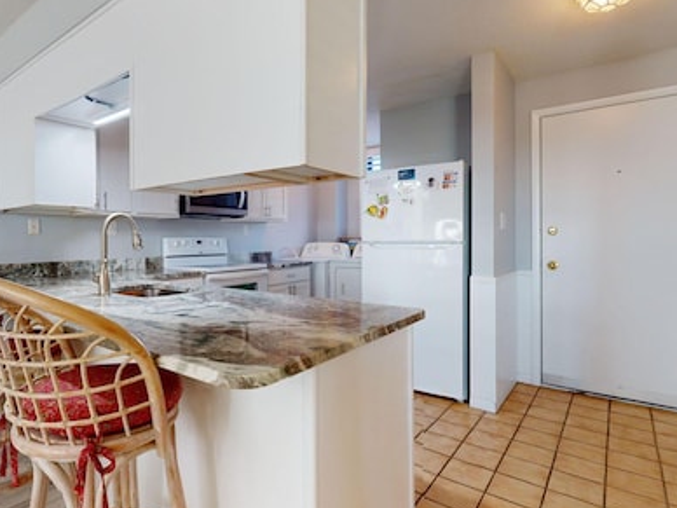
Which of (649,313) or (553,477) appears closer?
(553,477)

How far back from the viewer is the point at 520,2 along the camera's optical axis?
2.28 m

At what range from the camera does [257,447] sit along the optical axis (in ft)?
3.34

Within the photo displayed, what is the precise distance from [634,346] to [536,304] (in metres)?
0.60

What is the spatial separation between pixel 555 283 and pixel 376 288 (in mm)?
1303

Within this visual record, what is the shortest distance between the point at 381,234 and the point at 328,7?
2141 mm

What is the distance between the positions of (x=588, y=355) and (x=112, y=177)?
347cm

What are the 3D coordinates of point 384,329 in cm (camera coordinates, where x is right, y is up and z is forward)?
(11, -20, 117)

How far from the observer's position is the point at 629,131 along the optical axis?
3.13 metres

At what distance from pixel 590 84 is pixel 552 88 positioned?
8.9 inches

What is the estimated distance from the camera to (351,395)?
1.14 m

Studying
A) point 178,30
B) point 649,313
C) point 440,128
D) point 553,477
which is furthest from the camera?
point 440,128

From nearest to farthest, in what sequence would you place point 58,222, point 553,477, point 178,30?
1. point 178,30
2. point 553,477
3. point 58,222

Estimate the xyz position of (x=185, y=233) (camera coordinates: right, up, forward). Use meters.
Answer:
(-1.36, 0.18, 3.46)

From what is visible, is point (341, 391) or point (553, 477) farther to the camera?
point (553, 477)

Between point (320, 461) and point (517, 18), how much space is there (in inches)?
98.6

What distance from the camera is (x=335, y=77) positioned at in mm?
1220

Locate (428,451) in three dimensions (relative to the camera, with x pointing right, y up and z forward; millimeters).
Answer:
(438, -1034, 2326)

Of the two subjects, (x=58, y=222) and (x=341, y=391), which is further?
(x=58, y=222)

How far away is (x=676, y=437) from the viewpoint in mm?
2698

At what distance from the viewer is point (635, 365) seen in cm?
317

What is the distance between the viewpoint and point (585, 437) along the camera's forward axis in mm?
2615

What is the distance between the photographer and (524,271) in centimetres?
349
